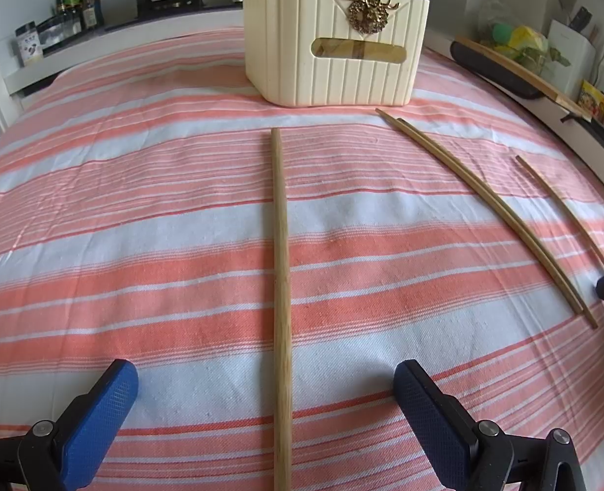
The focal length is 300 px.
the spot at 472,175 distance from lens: 0.205m.
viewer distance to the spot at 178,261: 0.134m.
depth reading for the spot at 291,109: 0.248m.
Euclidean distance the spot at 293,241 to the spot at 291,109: 0.154m.
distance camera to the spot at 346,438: 0.091m.
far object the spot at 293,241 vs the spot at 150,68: The spot at 150,68.
